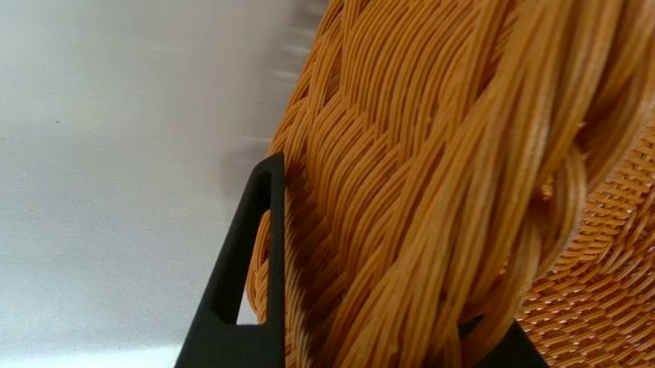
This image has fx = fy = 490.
farther of the spot at pixel <228, 39> and the spot at pixel <123, 293>: spot at pixel <123, 293>
closest between the spot at pixel <240, 50> and the spot at pixel <82, 288>: spot at pixel <240, 50>
the spot at pixel <248, 109> z-depth (cm): 15.3
spatial distance the spot at pixel <123, 293> to the spot at pixel <240, 50> (cm): 10.0
